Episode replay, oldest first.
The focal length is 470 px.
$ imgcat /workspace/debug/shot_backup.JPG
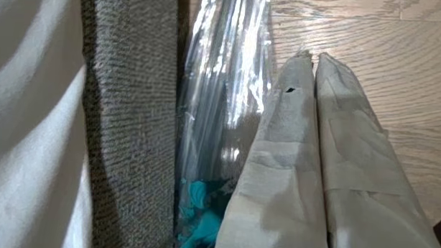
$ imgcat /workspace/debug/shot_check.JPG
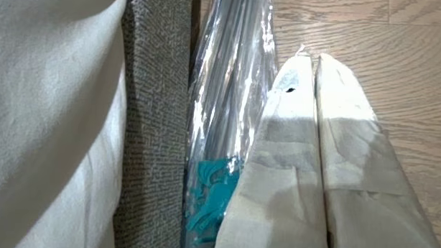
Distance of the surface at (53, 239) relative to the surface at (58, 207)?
0.6 in

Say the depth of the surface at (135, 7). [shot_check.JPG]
13.5 in

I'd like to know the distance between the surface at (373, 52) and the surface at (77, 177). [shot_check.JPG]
19.0 in

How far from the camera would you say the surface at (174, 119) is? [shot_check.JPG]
18.2 in

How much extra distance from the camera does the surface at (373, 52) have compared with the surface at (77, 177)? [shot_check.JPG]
14.5 in

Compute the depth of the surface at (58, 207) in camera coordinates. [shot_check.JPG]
9.3 in

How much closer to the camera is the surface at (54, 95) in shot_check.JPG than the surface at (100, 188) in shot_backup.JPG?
2.9 in

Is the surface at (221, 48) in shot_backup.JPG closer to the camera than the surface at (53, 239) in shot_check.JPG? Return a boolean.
false

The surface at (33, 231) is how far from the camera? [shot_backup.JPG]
8.5 in

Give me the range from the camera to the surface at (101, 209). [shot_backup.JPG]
11.8 in

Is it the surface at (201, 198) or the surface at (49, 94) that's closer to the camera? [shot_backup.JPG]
the surface at (49, 94)

